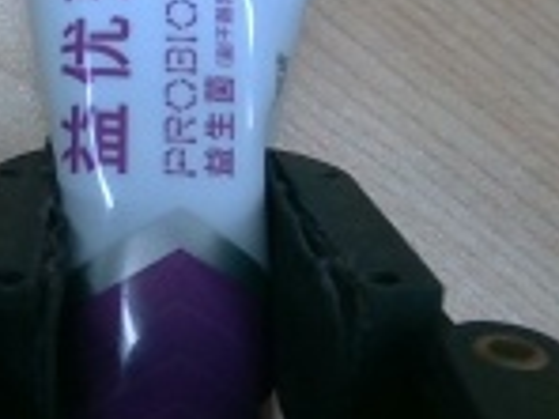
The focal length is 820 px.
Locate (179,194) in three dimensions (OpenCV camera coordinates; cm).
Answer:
(-1.0, -0.1, 8.1)

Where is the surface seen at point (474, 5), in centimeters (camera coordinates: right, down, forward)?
(2.6, -2.9, 12.3)

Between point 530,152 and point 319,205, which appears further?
point 530,152

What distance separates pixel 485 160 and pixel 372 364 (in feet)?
0.189

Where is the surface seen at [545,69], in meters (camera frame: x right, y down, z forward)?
(0.036, -0.020, 0.125)

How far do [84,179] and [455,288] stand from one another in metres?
0.061

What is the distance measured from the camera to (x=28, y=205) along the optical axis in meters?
0.077

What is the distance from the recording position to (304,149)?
0.386 feet

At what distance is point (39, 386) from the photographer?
6.9 cm

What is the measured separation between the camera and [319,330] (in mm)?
77

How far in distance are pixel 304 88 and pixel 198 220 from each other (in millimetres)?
42

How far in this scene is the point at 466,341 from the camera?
0.073m

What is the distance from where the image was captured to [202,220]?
3.19 inches

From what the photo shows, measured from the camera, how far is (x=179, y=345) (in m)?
0.079

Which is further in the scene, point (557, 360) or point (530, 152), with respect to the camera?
point (530, 152)

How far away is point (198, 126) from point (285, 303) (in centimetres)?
1.9

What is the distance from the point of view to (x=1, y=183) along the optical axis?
0.264 feet

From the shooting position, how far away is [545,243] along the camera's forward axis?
125 mm
